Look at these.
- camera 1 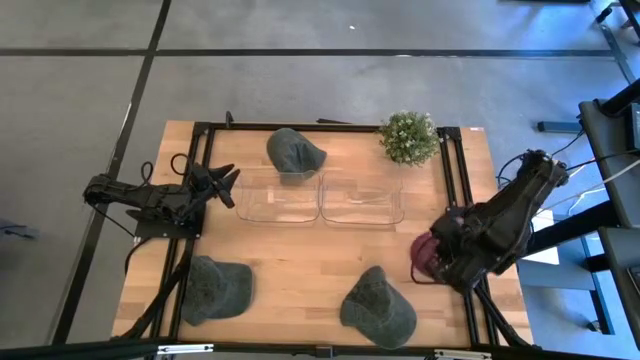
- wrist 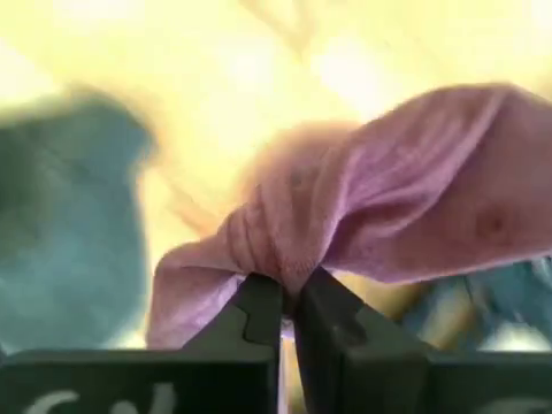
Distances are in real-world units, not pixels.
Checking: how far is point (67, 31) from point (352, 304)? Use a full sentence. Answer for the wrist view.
Point (67, 31) and point (352, 304) are 33.9 centimetres apart.
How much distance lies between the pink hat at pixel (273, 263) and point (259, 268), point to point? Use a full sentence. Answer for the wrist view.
The straight-line distance between the pink hat at pixel (273, 263) and point (259, 268) is 0.6 centimetres.
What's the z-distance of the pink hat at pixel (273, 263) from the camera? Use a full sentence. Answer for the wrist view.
The range from the camera to the pink hat at pixel (273, 263) is 9.2 centimetres.
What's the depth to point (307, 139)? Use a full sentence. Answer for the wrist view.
Judging by eye, point (307, 139) is 31.6 centimetres from the camera.
